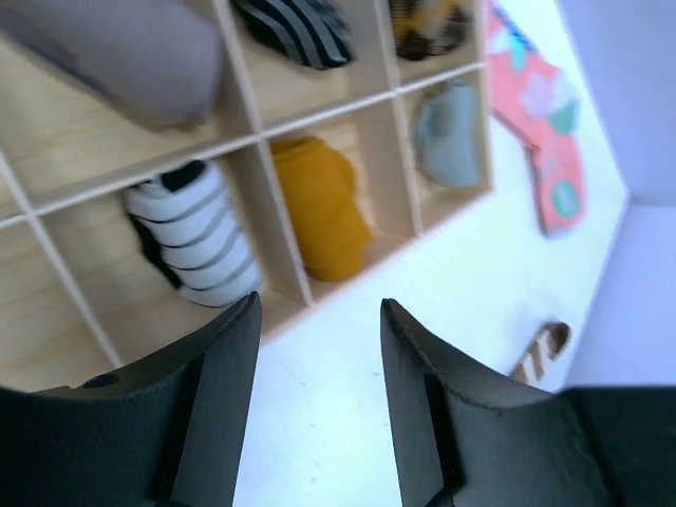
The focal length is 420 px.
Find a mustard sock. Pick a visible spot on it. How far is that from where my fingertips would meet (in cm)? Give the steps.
Where the fingertips would meet: at (320, 305), depth ~ 14.9 cm
Mustard sock: at (315, 174), depth ~ 24.4 cm
Forward = object depth - fingertip depth = 24.4 - 14.9 = 9.5 cm
Right of the fingertips ~ -0.7 cm
Down from the fingertips ~ -6.6 cm
Straight-line distance = sqrt(forward**2 + right**2 + down**2) = sqrt(9.5**2 + (-0.7)**2 + (-6.6)**2) = 11.6 cm
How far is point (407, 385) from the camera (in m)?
0.10
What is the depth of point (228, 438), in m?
0.11
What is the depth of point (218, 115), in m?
0.24
